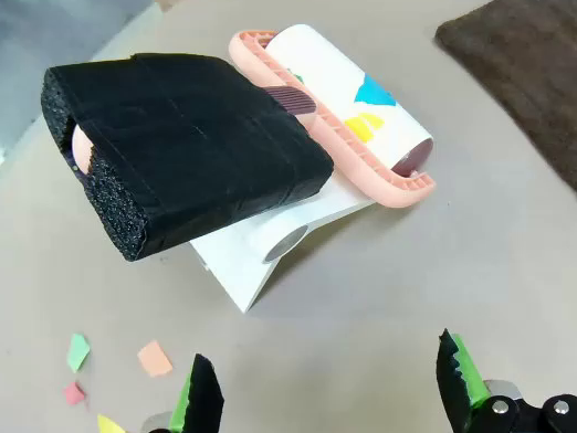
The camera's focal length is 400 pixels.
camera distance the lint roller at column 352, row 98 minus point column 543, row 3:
-1.9 inches
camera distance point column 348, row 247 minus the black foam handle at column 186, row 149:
4.7 inches
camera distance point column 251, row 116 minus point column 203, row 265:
-4.0 inches
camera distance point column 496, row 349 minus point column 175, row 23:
-3.5 inches
